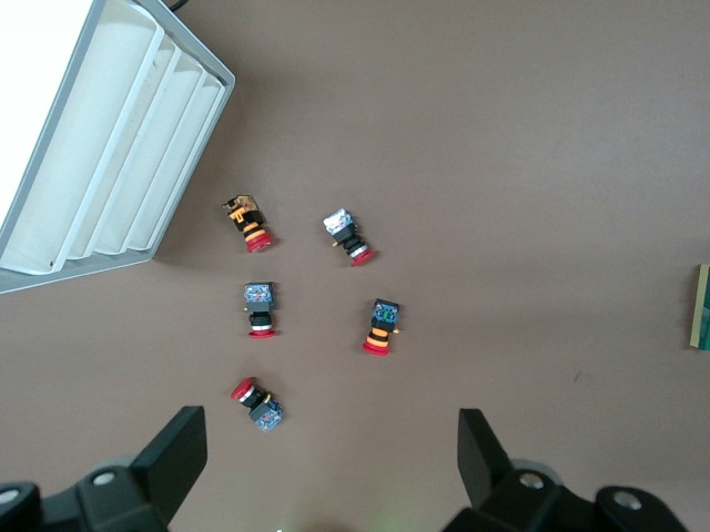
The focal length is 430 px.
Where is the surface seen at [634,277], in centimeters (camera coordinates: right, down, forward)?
(39.7, 1.0, 61.4)

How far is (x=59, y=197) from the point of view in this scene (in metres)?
0.375

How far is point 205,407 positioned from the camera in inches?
25.78

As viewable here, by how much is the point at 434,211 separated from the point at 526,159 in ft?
0.477

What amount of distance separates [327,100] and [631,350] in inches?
22.40

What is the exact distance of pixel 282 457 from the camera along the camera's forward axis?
26.14 inches

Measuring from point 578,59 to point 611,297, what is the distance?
33.5 centimetres

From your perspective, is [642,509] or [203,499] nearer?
[642,509]

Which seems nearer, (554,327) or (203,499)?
(554,327)

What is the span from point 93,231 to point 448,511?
637 mm

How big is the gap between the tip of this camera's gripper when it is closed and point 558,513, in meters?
0.087

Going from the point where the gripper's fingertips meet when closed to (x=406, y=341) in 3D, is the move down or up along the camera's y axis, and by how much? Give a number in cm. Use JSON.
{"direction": "down", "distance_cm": 4.2}

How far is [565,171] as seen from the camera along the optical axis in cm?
59.5

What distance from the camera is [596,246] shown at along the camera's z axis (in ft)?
1.998

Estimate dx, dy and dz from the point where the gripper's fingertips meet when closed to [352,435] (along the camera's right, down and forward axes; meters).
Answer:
(0.001, 0.189, 0.492)

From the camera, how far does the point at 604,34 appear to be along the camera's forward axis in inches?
22.43

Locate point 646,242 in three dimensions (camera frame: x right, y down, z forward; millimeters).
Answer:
(410, -41, 607)

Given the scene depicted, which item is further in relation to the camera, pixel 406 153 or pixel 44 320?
pixel 44 320

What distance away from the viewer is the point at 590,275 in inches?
24.20

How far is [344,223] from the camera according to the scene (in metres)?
0.582

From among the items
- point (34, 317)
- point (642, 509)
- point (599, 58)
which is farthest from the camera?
point (34, 317)

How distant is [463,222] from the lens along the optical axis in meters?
0.608

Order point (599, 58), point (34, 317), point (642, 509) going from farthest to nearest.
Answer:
1. point (34, 317)
2. point (599, 58)
3. point (642, 509)

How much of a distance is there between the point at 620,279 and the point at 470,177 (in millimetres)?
264

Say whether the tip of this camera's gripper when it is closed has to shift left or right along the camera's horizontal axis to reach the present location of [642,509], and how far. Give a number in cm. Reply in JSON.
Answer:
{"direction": "right", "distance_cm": 7.2}

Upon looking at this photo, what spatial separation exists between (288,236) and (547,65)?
1.389ft

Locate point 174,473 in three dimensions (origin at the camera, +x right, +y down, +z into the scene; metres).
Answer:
(-0.055, 0.060, 0.127)
